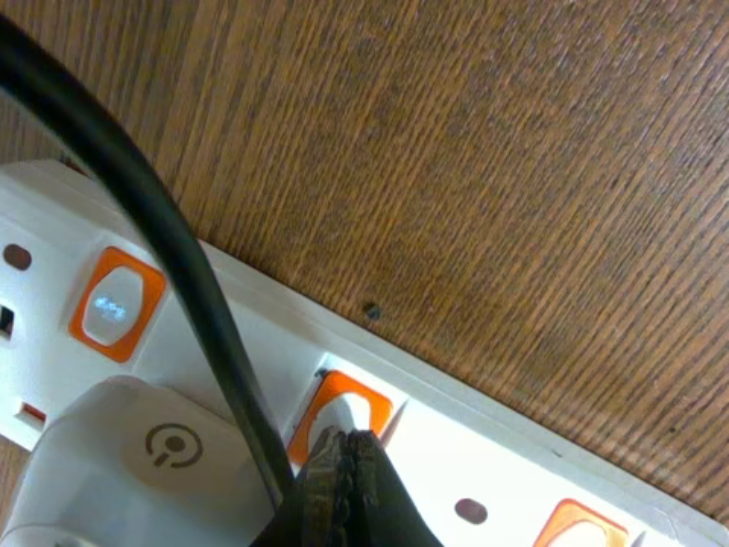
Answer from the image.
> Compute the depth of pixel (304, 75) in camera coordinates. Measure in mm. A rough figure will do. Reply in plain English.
Pixel (304, 75) sits about 105 mm away.
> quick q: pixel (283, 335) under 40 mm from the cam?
No.
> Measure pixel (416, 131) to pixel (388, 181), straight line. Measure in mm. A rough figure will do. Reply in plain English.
Estimated: 12 mm.
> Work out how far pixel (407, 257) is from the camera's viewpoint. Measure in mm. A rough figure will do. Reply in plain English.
The depth is 113 mm.
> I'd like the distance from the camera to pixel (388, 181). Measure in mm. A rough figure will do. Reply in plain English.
It's about 108 mm away.
